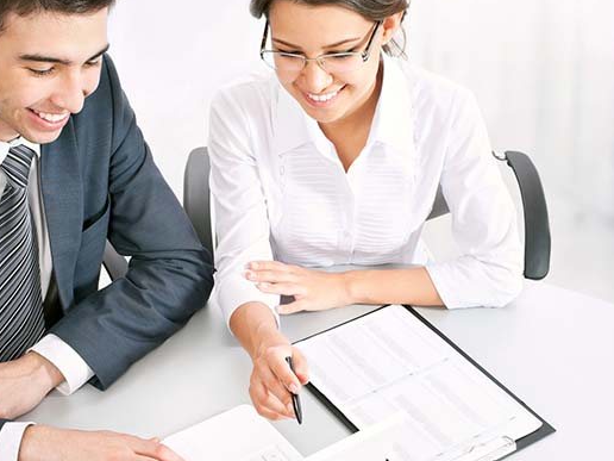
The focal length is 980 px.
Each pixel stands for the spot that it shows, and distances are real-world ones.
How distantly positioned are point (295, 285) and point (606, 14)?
2165 millimetres

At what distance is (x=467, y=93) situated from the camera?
5.79 feet

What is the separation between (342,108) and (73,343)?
59cm

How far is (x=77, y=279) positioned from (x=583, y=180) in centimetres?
230

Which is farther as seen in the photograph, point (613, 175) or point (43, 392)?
point (613, 175)

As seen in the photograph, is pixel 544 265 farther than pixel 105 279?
No

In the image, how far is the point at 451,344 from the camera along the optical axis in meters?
1.57

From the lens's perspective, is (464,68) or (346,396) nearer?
(346,396)

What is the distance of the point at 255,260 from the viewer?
67.8 inches

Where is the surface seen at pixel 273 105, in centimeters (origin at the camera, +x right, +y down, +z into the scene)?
(-6, -23, 178)

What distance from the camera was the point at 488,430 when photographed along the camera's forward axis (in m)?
1.40

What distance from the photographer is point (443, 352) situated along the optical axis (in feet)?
5.10

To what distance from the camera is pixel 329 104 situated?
1640mm

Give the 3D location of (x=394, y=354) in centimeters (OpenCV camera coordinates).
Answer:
(14, 20, 155)

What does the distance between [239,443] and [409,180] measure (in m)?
0.65

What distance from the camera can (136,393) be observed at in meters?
1.48

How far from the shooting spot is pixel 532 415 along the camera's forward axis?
142cm

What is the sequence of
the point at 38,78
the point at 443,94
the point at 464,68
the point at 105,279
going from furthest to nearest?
the point at 464,68 > the point at 105,279 > the point at 443,94 > the point at 38,78

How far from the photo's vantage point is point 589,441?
139cm

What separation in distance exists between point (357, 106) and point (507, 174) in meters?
1.94

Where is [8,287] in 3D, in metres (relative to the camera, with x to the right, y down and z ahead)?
(-0.47, 0.09, 1.54)

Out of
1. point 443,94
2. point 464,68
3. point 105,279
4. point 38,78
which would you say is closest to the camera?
point 38,78

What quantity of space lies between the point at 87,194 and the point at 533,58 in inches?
93.3
